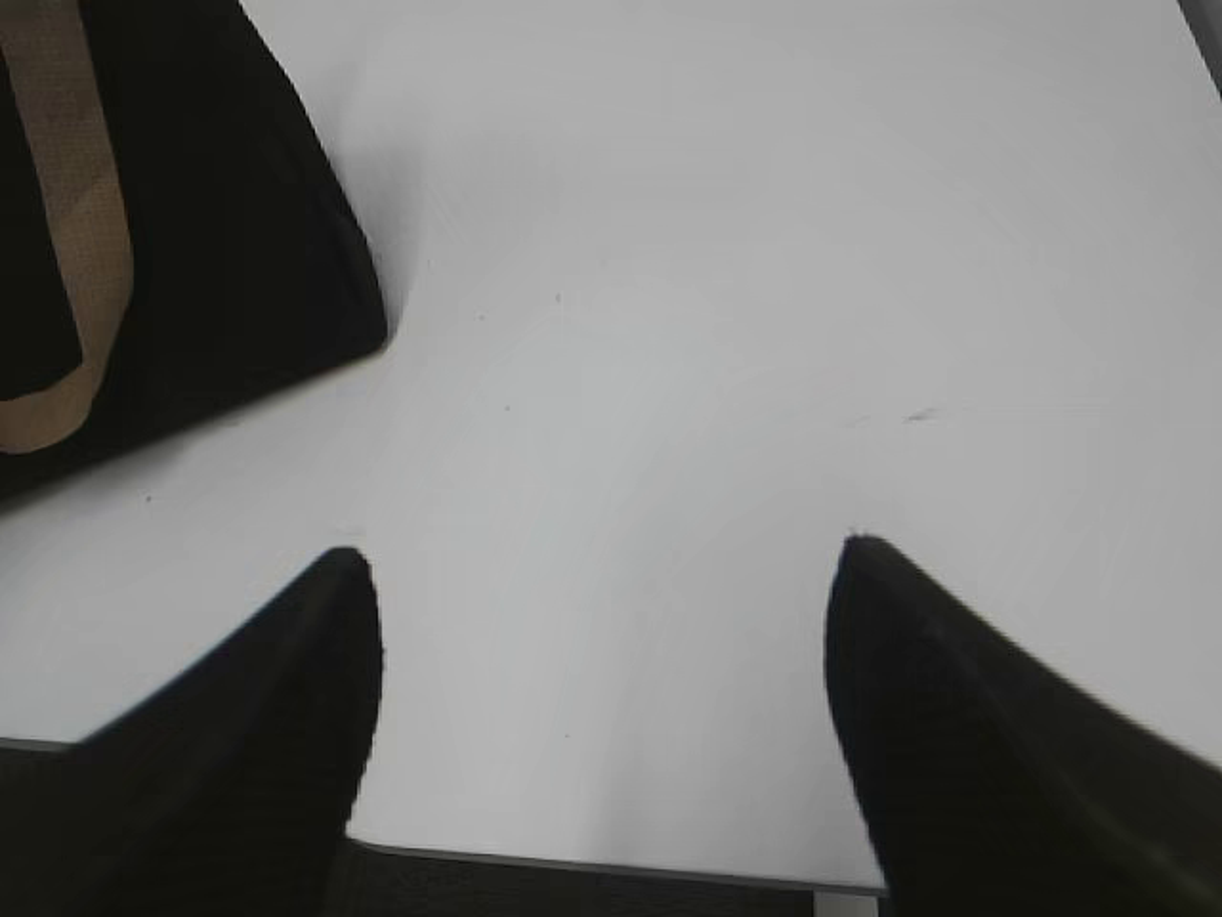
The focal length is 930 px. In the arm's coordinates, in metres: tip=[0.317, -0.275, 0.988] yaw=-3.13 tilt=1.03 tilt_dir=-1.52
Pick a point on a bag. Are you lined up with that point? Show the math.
Bag: pixel (212, 230)
Going straight down, the gripper lands at: (647, 883)
Error right in the image ~ -0.144 m
Error up in the image ~ 0.202 m
Image right, in the arm's axes = (cos(yaw), sin(yaw)) = (cos(-3.13), sin(-3.13)) = (-1.000, -0.012)
Image up, in the arm's axes = (-sin(yaw), cos(yaw)) = (0.012, -1.000)
Move = error right * image right + error up * image up = -0.144 * (-1.000, -0.012) + 0.202 * (0.012, -1.000) = (0.146, -0.200) m
Goal = tip + move = (0.317, -0.275) + (0.146, -0.200) = (0.463, -0.475) m
Length of the move = sqrt(0.146**2 + (-0.200)**2) = 0.248 m
Lined up (within 0.02 m)? 0.248 >= 0.02, so no
